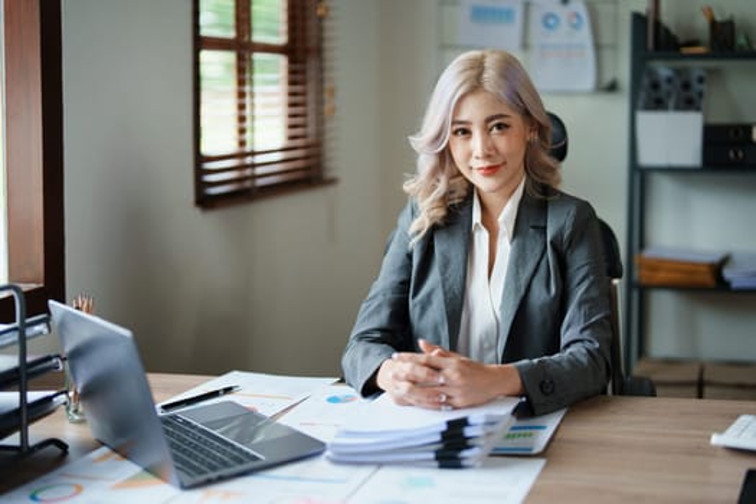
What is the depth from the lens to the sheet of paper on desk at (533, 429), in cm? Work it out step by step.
Edges: (492, 453), (566, 410)
Physical size parallel to the image plane ~ 14.0 cm
Size in pixels = sqrt((566 - 492)**2 + (453 - 410)**2) = 86 px
Focal length ~ 1130 px
Distance from the camera = focal length * physical size / size in pixels = 1130 * 14.0 / 86 = 184.0 cm
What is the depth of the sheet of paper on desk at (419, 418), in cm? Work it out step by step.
Edges: (347, 416), (520, 400)
Physical size parallel to the image plane ~ 28.0 cm
Size in pixels = sqrt((520 - 347)**2 + (416 - 400)**2) = 174 px
Distance from the camera = focal length * physical size / size in pixels = 1130 * 28.0 / 174 = 181.8 cm
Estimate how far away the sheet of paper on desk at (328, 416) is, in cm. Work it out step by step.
Edges: (278, 420), (367, 402)
Physical size parallel to the image plane ~ 16.0 cm
Size in pixels = sqrt((367 - 278)**2 + (420 - 402)**2) = 91 px
Distance from the camera = focal length * physical size / size in pixels = 1130 * 16.0 / 91 = 198.7 cm
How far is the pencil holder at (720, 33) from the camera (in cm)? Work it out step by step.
Edges: (722, 19), (722, 51)
Physical size parallel to the image plane ~ 11.5 cm
Size in pixels = 51 - 19 = 32 px
Distance from the camera = focal length * physical size / size in pixels = 1130 * 11.5 / 32 = 406.1 cm
